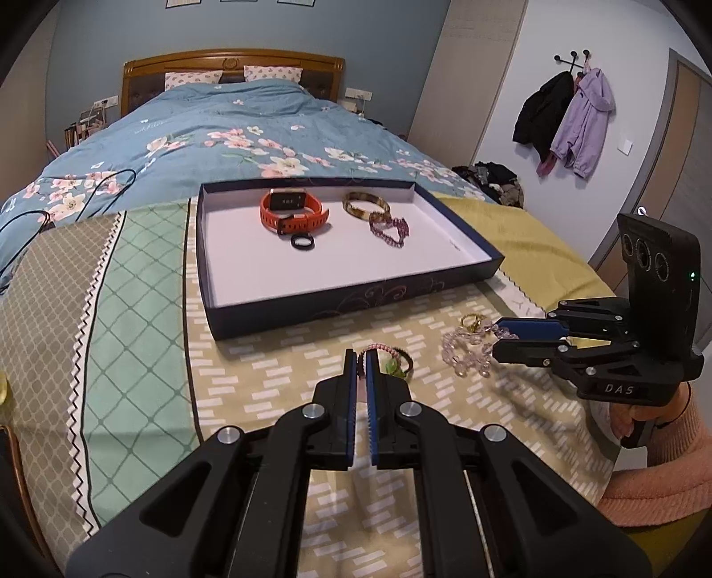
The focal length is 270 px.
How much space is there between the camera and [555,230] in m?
1.376

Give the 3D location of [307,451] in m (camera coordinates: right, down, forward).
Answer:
(-0.015, 0.047, 0.067)

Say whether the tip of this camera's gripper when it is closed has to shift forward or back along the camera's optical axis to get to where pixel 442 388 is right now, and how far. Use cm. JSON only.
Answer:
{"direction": "forward", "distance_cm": 4.7}

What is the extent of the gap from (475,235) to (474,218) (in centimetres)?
13.1

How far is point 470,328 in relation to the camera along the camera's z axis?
0.227 metres

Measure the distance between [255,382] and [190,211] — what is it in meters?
0.218

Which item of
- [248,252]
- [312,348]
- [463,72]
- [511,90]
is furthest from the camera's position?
[463,72]

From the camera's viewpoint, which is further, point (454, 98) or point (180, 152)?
point (454, 98)

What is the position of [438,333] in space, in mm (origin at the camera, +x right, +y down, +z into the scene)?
(65, 38, 217)

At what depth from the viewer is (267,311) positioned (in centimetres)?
16.5

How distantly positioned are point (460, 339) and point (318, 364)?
121mm

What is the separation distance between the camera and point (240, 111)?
3.320 ft

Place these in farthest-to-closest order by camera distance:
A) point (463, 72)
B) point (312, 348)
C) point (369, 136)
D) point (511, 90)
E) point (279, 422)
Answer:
point (463, 72), point (511, 90), point (369, 136), point (312, 348), point (279, 422)

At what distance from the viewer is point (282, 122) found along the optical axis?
1056mm

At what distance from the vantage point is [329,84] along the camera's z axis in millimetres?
1776

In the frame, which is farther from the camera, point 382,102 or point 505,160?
point 382,102

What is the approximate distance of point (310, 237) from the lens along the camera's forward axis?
262 millimetres

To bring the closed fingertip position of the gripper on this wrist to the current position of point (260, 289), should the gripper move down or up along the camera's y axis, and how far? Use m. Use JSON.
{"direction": "up", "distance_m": 0.033}

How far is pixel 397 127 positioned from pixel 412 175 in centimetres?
204.7

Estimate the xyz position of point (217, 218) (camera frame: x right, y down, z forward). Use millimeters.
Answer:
(-150, -72, 258)

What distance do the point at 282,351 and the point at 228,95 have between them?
1830 millimetres

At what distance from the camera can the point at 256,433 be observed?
0.073 m

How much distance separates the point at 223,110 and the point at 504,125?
181.9 centimetres

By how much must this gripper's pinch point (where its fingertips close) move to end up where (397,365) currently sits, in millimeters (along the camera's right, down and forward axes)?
(26, 18, 46)

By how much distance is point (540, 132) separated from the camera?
46.38 inches

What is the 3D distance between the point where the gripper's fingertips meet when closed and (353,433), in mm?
57

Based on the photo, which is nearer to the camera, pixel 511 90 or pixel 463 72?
pixel 511 90
